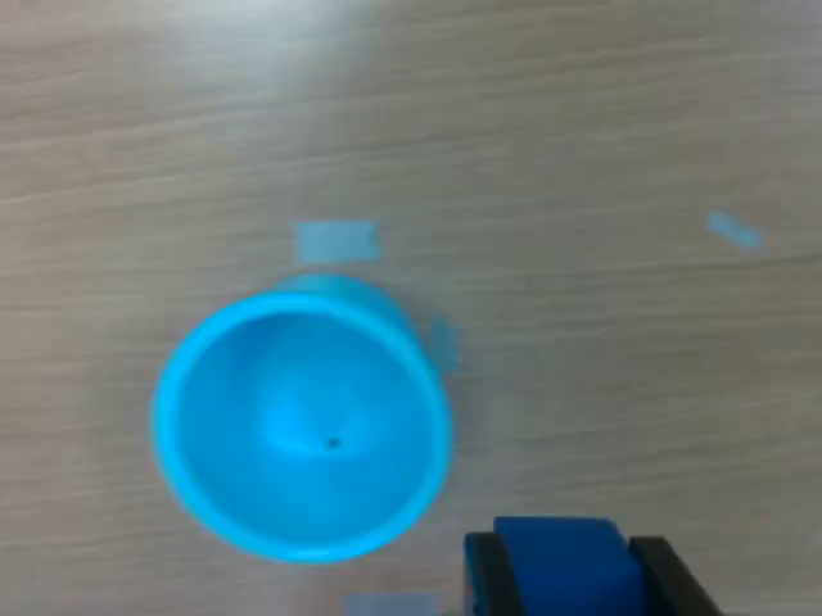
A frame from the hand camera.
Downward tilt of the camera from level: 75 degrees
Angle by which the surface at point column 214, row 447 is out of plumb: 3 degrees
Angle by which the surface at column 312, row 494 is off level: 89 degrees
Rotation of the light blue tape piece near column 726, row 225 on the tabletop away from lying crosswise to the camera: 28 degrees
